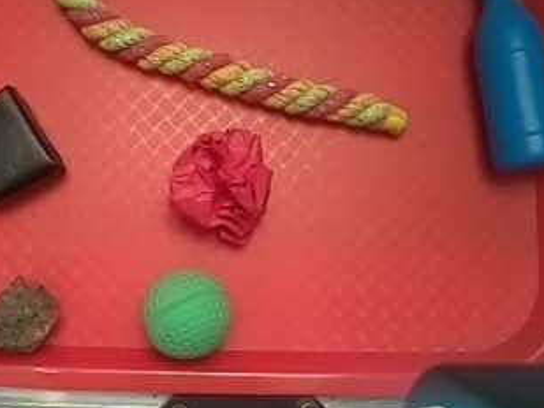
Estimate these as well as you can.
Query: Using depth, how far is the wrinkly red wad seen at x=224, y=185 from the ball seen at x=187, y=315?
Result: 6.2 centimeters.
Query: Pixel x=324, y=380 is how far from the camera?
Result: 28.2 centimeters.
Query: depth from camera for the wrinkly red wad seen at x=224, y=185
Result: 26.9 centimeters.
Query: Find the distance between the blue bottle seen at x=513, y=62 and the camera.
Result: 30.0 centimeters.
